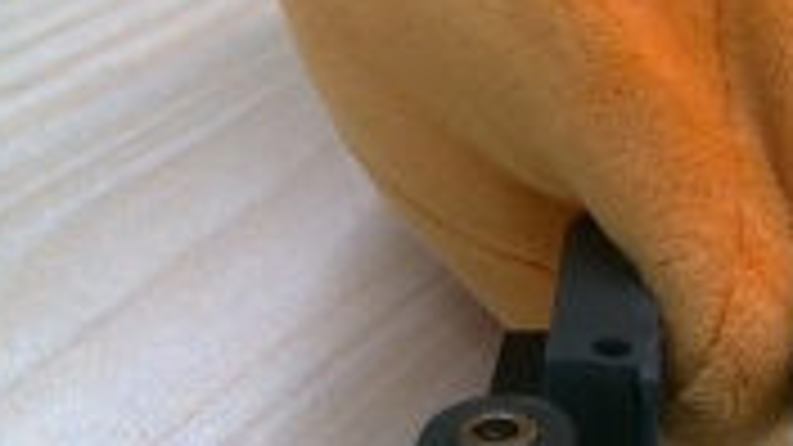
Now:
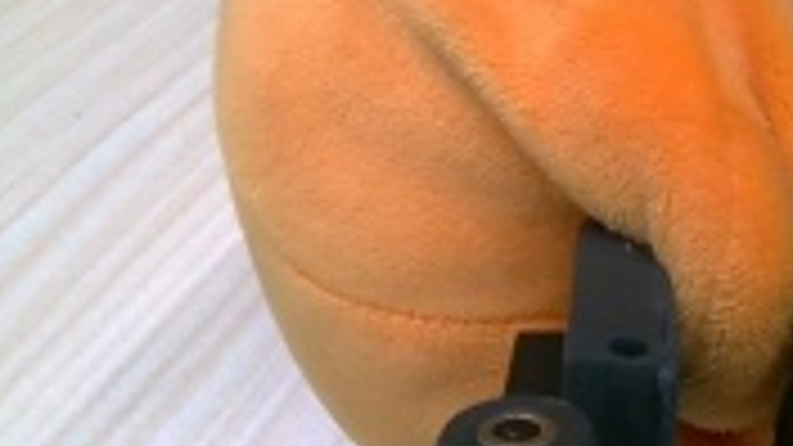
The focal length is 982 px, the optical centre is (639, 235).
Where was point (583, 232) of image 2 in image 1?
on the gripper
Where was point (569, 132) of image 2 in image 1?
moved
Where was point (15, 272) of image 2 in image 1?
out of view
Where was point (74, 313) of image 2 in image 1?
out of view
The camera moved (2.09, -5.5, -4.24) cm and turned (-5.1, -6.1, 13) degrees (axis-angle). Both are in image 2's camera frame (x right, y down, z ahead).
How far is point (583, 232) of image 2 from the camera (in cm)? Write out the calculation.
Match in image 1: it moves with the camera, so can't triangulate
Estimated depth ≈ 9.2 cm
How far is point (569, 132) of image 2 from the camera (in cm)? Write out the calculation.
Match in image 1: it moved, so can't triangulate
Estimated depth ≈ 8.4 cm
